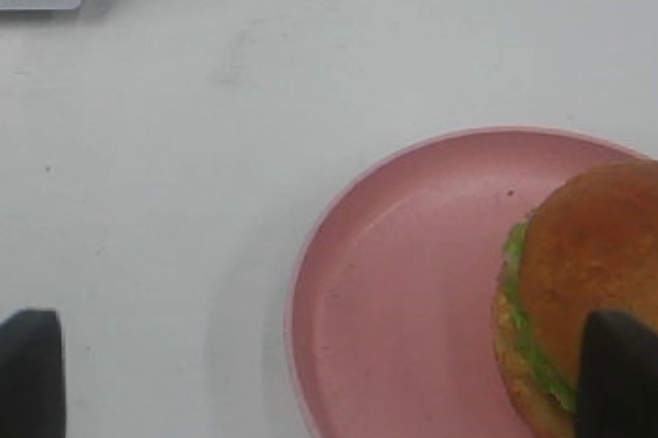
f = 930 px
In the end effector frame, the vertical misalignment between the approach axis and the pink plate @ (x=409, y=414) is 16.3 cm down.
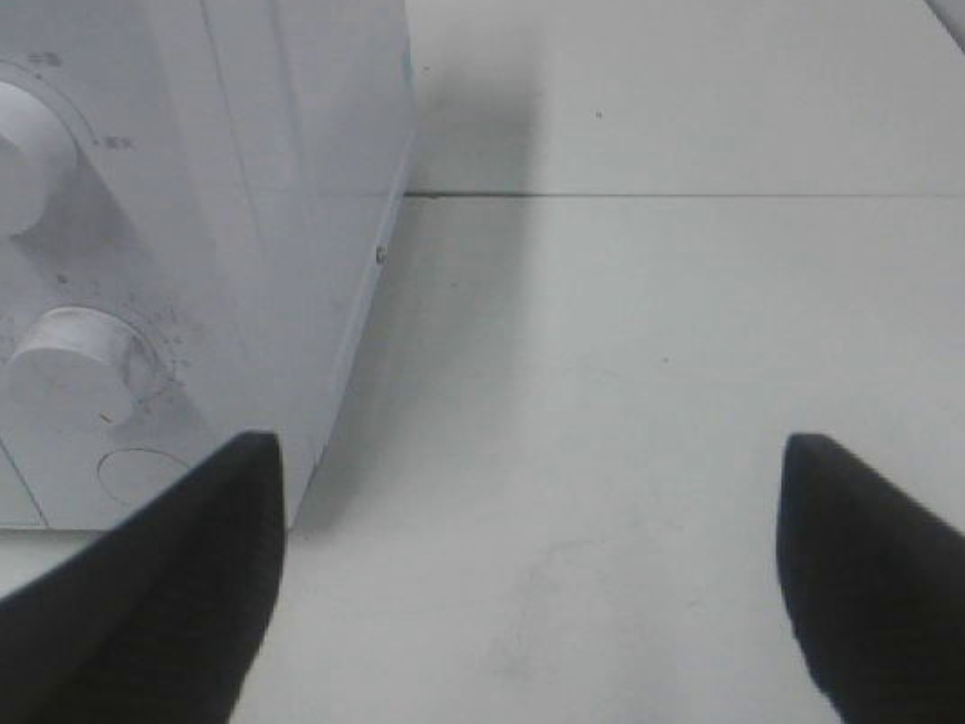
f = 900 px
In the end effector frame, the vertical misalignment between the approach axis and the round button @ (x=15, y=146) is 2.0 cm up.
